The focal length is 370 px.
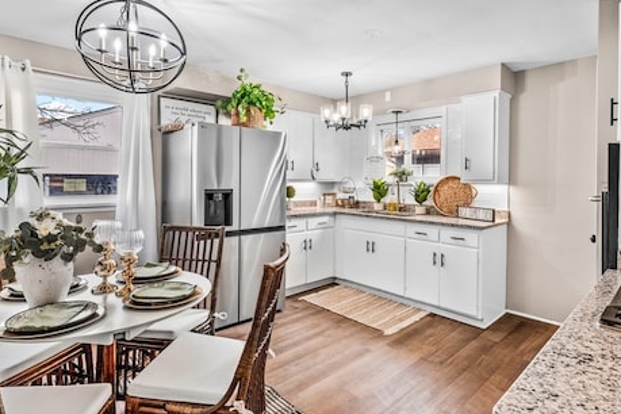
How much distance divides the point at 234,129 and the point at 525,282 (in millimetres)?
3155

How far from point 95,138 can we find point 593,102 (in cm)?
441

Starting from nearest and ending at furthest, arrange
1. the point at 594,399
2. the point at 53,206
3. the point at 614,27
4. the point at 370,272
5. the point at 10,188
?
the point at 594,399 < the point at 614,27 < the point at 10,188 < the point at 53,206 < the point at 370,272

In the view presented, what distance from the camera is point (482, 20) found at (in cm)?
242

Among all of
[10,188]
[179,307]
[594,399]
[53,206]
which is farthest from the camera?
[53,206]

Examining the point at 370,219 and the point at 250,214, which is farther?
the point at 370,219

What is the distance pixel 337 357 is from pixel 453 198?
2.16m

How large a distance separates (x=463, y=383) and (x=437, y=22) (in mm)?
2437

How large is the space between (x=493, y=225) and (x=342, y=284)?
1.90 m

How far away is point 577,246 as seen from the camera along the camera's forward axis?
3230 millimetres

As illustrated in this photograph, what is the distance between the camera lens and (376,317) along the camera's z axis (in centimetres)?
357

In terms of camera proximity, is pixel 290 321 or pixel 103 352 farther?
pixel 290 321

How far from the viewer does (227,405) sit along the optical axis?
4.66 feet

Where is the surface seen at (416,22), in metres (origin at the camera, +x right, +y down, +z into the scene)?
(0.74, -1.30, 2.47)

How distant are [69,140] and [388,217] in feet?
10.2

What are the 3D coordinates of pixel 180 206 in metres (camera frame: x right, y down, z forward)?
(-1.15, -0.02, 3.39)

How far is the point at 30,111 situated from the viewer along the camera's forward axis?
2.95 m

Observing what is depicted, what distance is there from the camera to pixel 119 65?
6.51ft

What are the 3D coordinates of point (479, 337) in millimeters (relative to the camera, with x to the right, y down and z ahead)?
(1432, 1089, 3145)

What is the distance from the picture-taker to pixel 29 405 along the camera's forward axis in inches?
52.7

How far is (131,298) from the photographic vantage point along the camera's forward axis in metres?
1.66

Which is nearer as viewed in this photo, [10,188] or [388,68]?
[10,188]

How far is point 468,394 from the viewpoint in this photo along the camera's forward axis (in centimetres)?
234
